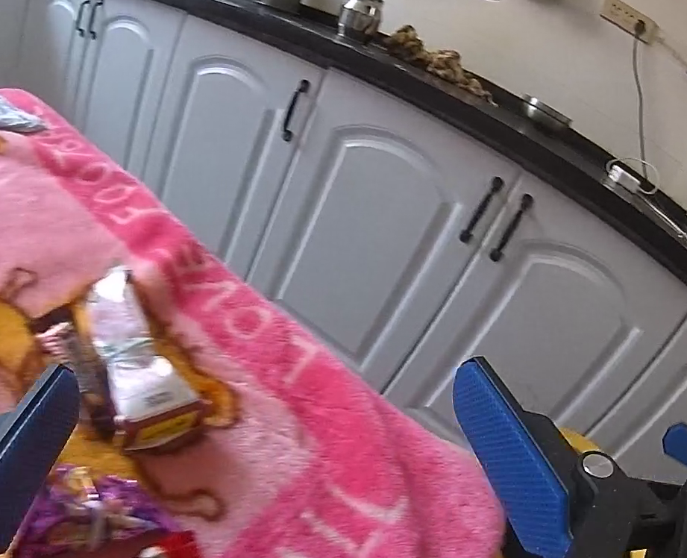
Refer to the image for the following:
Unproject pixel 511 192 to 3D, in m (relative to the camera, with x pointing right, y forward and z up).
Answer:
(0.282, 0.719, 0.136)

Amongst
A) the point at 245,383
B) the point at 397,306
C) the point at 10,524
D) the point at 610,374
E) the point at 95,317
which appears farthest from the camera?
the point at 397,306

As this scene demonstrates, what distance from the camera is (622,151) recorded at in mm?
1053

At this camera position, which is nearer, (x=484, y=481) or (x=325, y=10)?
(x=484, y=481)

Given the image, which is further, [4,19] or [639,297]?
[4,19]

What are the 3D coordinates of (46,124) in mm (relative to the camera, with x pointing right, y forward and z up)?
(-364, 462, 191)

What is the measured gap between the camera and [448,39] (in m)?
1.166

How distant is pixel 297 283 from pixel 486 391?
891 mm

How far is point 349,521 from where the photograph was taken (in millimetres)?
249

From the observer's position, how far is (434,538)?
260 millimetres

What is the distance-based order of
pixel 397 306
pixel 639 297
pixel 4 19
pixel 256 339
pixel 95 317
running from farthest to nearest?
pixel 4 19, pixel 397 306, pixel 639 297, pixel 256 339, pixel 95 317

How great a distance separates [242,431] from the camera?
273mm

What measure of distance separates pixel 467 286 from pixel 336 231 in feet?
0.898

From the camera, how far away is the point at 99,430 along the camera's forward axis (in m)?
0.223

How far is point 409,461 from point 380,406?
49 millimetres

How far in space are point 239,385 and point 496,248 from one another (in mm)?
575

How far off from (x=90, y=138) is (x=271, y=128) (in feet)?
2.208

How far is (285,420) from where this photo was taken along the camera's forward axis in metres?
0.293

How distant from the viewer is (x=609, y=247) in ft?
2.192

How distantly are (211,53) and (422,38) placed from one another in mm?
642

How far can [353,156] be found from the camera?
0.828m

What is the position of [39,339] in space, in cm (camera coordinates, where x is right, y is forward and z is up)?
(-18.0, 23.0, -4.0)

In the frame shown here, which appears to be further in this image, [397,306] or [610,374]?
[397,306]
